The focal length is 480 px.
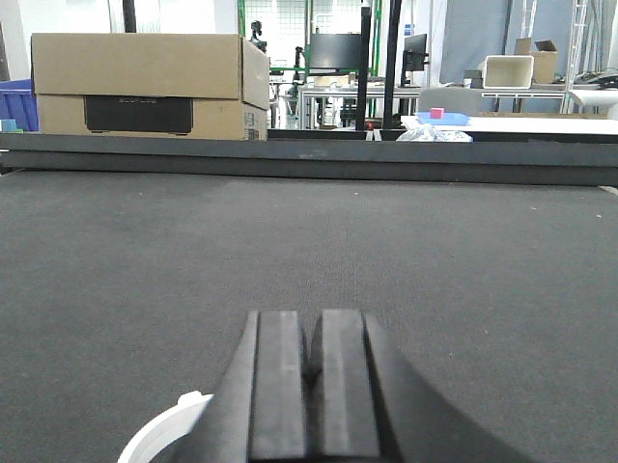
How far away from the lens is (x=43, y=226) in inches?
29.19

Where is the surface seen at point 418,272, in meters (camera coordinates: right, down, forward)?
(0.136, 0.070, 0.592)

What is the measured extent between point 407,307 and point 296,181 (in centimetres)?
56.2

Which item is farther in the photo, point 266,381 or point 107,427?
point 107,427

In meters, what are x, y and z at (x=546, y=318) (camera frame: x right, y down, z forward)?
(0.238, 0.104, 0.485)

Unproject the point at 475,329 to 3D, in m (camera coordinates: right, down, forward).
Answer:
(0.161, 0.110, 0.464)

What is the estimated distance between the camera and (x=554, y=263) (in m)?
0.616

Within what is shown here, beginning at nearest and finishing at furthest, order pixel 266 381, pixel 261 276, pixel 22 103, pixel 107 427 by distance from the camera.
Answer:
pixel 266 381, pixel 107 427, pixel 261 276, pixel 22 103

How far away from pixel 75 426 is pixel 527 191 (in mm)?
890

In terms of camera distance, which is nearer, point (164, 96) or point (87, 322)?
point (87, 322)

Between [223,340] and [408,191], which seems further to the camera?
[408,191]

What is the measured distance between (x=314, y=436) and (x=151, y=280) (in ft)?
1.732

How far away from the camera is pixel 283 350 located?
0.094m

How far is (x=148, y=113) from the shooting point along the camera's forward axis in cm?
107.5

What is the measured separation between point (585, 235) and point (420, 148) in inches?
15.12

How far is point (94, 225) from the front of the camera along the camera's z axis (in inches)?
29.45

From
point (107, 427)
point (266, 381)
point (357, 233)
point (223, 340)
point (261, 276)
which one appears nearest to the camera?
point (266, 381)

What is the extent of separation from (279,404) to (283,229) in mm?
657

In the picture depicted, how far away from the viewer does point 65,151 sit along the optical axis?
42.78 inches

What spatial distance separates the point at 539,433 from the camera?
0.334m

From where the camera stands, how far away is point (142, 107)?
1.074m

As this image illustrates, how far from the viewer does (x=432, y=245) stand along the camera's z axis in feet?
2.211
